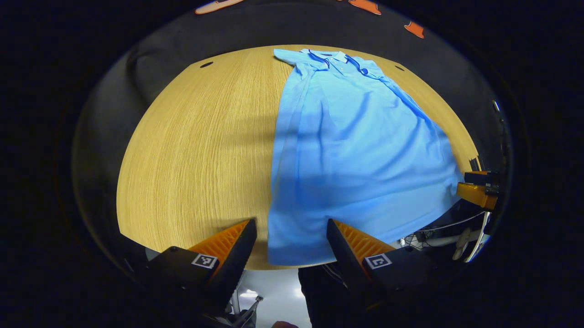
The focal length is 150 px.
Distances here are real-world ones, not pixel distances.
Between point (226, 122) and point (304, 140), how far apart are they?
0.13 metres

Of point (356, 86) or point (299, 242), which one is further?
point (356, 86)

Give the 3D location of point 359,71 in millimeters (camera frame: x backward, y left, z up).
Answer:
(-286, -189, 300)

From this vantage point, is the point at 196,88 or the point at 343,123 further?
the point at 196,88

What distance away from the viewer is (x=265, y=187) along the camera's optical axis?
0.526 ft

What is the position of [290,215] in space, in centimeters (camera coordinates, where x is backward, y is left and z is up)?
(-14.4, 0.0, -5.8)

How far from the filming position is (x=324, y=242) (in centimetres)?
13.3

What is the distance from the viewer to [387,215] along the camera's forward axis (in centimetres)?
14.1

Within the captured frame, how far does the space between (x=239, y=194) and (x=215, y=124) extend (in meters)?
0.14

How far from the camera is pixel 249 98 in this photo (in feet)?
0.74

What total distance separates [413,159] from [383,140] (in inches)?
2.53

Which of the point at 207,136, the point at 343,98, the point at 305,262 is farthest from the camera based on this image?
the point at 343,98

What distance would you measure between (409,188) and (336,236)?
0.439 feet

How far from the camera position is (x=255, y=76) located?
266 millimetres

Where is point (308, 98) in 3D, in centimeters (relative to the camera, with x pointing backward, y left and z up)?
(-21.7, -2.9, 12.9)

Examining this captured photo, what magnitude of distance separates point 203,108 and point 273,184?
21.9 centimetres

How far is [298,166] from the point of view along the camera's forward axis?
163 mm

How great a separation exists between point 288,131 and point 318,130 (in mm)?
41

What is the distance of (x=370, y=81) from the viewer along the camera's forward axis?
266 mm

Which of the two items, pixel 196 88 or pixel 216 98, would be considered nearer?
pixel 216 98

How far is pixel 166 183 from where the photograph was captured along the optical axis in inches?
6.26

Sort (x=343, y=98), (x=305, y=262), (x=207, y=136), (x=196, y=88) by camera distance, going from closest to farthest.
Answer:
(x=305, y=262)
(x=207, y=136)
(x=343, y=98)
(x=196, y=88)

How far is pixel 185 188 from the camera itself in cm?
15.7
